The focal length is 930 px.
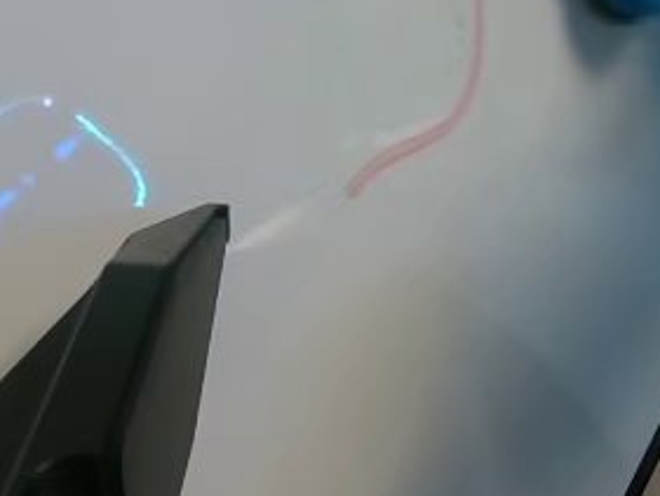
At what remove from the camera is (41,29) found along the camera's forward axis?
0.172m

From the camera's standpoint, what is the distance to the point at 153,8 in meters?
0.183

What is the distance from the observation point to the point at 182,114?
0.185 meters

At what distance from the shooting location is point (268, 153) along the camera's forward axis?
19.4cm

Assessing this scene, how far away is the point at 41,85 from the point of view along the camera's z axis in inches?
6.73

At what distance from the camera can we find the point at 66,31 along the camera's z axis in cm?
17.4

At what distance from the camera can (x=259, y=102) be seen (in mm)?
194

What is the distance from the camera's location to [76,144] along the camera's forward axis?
0.174 m
